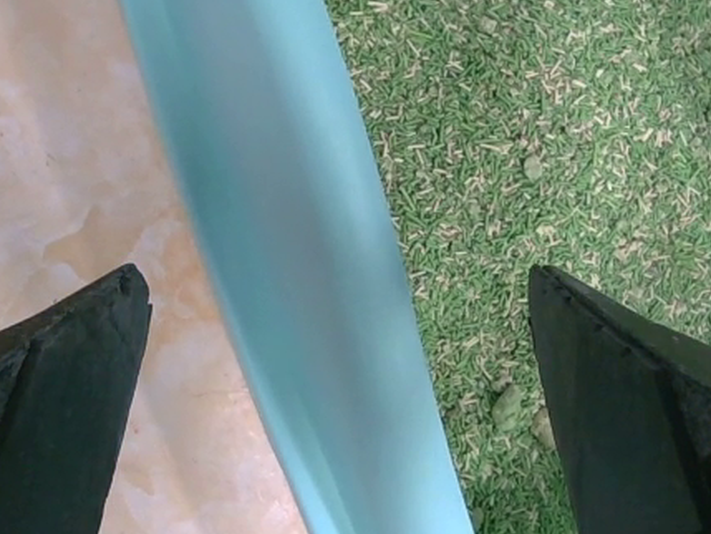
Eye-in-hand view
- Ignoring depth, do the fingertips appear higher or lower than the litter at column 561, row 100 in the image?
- In the image, the fingertips appear lower than the litter at column 561, row 100.
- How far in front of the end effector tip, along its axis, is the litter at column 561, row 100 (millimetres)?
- I'd say 148 mm.
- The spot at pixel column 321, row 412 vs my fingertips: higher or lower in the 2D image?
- In the 2D image, the spot at pixel column 321, row 412 appears lower than the fingertips.
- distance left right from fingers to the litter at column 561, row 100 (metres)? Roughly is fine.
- Estimate: 0.10 m to the right.
